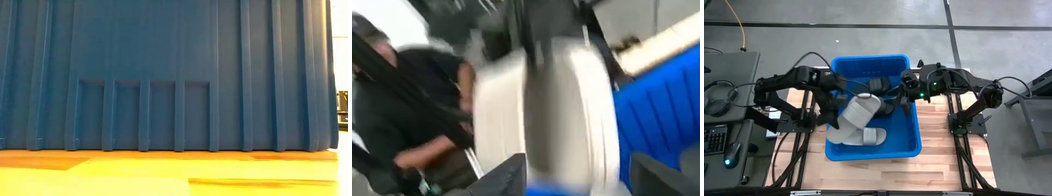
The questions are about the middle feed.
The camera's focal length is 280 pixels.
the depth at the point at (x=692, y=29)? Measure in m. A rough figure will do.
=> approx. 0.72 metres
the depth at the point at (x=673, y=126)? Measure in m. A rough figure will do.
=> approx. 0.48 metres
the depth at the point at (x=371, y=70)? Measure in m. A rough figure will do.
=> approx. 0.55 metres
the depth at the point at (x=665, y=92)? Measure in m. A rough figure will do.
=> approx. 0.43 metres
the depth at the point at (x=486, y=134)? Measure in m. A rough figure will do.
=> approx. 0.25 metres
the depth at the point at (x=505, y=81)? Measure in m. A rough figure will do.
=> approx. 0.25 metres
